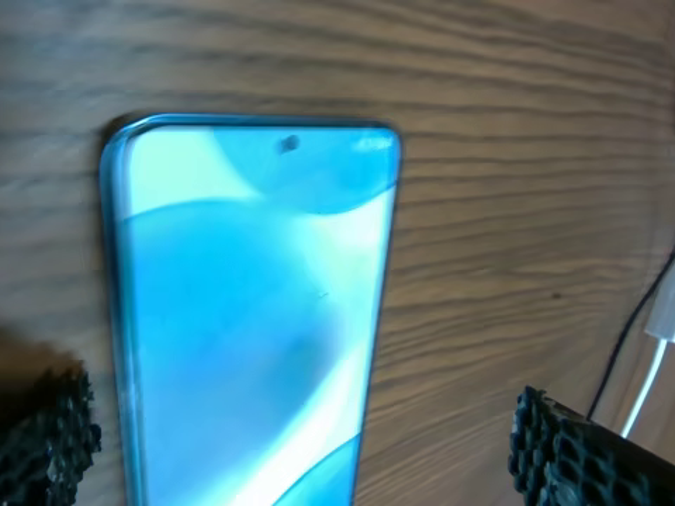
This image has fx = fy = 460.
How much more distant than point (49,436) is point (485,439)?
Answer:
18.1 centimetres
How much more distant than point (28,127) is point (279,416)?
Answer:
5.3 centimetres
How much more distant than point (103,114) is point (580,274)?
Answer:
20.0 centimetres
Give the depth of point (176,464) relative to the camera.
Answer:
10.7 centimetres
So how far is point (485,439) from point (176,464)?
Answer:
20.5 centimetres
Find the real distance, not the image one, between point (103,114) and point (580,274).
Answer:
27.6 centimetres
